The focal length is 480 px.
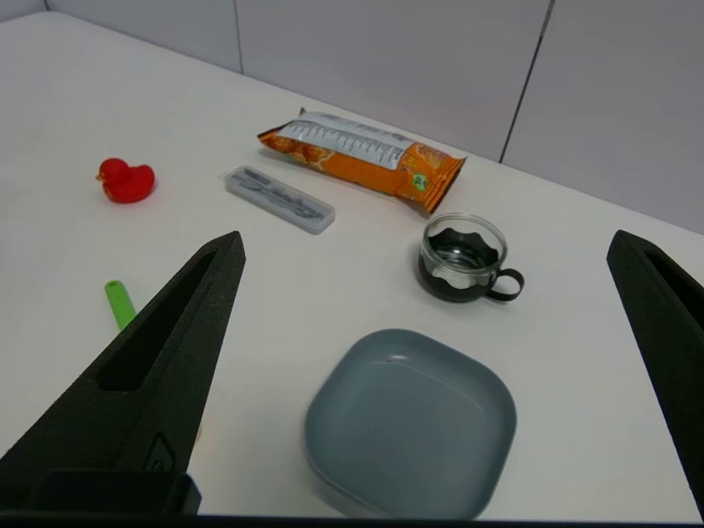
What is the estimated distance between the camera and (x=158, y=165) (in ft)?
1.80

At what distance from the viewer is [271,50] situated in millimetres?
663

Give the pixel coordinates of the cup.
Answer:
(461, 258)

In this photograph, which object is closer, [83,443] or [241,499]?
[83,443]

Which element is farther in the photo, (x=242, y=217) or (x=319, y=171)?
(x=319, y=171)

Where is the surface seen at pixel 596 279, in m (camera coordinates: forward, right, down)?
(0.457, 0.244, 0.016)

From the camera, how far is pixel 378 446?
327 mm

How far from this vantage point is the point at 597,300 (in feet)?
1.44

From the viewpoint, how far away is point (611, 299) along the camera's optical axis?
0.44 metres

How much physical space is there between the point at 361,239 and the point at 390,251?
3.3 centimetres

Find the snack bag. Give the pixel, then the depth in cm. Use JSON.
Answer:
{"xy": [362, 155], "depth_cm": 51.2}

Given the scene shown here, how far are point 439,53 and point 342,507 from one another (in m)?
0.48

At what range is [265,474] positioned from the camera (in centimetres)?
31.6

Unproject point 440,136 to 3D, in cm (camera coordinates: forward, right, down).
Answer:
(61.3, 11.6, -16.5)

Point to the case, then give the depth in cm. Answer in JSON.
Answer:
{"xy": [279, 200], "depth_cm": 49.7}

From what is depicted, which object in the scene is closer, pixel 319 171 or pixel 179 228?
pixel 179 228

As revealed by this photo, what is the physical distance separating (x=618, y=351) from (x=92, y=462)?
0.43m

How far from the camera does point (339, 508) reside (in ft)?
0.99

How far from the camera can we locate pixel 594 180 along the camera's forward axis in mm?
544

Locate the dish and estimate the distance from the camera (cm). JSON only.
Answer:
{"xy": [417, 477], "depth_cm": 31.4}

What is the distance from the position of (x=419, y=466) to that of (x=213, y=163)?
1.314ft
